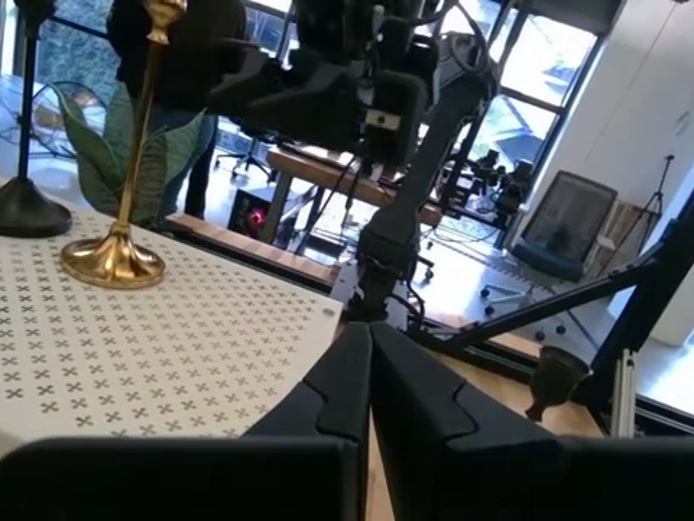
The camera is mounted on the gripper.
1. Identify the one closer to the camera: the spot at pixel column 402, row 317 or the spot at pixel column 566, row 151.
the spot at pixel column 402, row 317
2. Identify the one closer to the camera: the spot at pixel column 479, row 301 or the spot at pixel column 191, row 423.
the spot at pixel column 191, row 423
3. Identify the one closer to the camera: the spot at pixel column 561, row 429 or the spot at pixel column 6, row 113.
the spot at pixel column 561, row 429
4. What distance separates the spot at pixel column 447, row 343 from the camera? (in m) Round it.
0.75 m
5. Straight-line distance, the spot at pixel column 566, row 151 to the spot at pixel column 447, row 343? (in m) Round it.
4.51 m
